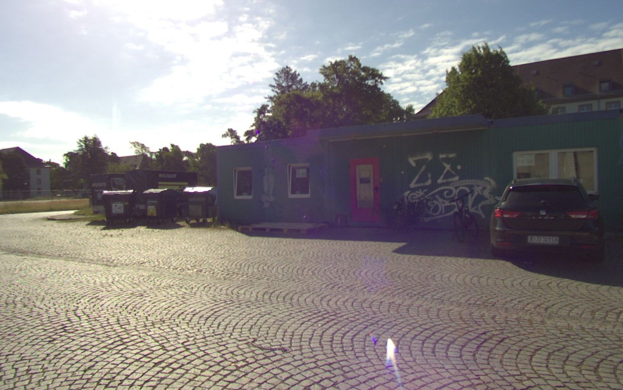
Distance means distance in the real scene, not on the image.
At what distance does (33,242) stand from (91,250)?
140 inches

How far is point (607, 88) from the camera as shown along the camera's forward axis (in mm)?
59006

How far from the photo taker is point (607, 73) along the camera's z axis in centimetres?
6105

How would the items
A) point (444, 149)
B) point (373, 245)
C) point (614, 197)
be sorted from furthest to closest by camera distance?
point (444, 149) > point (614, 197) > point (373, 245)

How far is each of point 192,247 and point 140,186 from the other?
1103 centimetres

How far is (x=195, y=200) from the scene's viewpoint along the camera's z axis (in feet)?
57.7

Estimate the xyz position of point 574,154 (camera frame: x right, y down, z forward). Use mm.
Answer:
(6887, -1044, 11862)

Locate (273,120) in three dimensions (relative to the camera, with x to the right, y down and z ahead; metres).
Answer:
(-3.72, -7.00, 42.06)

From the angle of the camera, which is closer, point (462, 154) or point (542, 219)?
point (542, 219)

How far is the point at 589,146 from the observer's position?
11.3 metres

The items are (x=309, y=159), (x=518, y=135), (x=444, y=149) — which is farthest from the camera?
(x=309, y=159)

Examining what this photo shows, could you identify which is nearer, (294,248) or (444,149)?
(294,248)

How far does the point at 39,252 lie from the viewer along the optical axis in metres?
11.4

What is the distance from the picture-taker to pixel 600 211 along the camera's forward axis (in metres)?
7.20

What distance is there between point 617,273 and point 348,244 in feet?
17.2

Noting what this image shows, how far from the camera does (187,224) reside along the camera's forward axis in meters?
17.0

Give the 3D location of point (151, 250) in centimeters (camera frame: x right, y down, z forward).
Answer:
(-407, 136, 1093)

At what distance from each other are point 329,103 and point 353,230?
30.4 m

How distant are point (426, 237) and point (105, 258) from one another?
25.4ft

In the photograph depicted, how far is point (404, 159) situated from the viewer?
13357 millimetres

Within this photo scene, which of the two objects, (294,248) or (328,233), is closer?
(294,248)

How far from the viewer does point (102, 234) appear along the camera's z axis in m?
14.7

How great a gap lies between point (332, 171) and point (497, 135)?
5.05 m
